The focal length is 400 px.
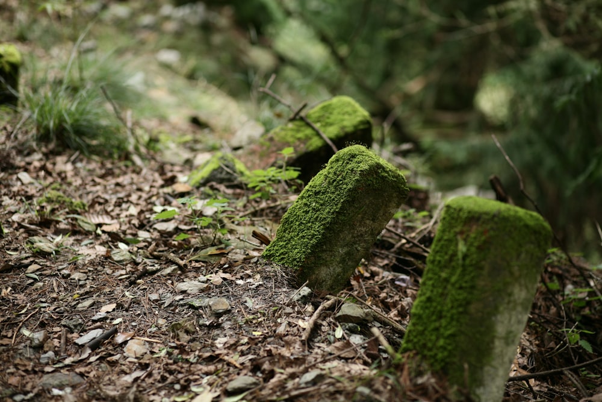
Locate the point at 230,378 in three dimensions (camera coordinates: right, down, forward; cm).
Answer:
(-30, 74, 169)

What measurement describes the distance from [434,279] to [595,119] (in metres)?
4.22

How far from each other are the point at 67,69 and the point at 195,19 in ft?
13.6

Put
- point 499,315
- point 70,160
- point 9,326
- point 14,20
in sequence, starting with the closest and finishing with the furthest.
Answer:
point 499,315 < point 9,326 < point 70,160 < point 14,20

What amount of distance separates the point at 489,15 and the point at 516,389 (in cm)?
698

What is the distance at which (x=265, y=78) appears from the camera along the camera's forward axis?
733 centimetres

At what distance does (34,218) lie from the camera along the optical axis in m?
2.69

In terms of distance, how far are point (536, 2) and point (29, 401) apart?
636 cm

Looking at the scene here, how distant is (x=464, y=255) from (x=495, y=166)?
5.95 meters

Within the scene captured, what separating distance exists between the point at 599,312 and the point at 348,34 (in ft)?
22.5

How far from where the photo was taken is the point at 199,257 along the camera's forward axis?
2.44m

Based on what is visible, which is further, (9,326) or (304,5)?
(304,5)

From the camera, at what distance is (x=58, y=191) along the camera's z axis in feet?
9.86

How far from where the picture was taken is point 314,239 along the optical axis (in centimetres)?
209

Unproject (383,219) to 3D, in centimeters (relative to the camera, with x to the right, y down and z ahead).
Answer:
(43, 10, 209)

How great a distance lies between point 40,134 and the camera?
3.46m

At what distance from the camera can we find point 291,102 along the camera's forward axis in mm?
5461

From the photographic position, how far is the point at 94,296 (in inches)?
85.7

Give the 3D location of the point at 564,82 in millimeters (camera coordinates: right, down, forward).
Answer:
(3514, -1571, 5340)

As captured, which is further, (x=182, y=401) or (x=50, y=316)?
(x=50, y=316)

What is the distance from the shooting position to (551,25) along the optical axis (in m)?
6.13

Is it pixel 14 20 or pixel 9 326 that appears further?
pixel 14 20

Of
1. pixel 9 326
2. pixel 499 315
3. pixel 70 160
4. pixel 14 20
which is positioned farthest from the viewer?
pixel 14 20
